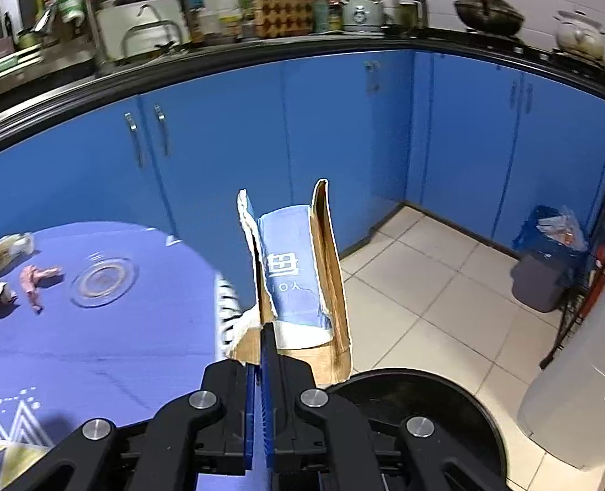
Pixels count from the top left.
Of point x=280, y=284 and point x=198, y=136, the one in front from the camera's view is point x=280, y=284.
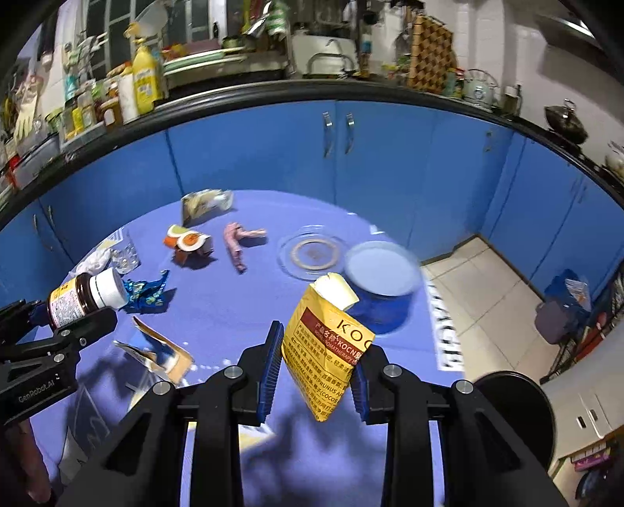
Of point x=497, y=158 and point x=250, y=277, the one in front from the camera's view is point x=250, y=277.
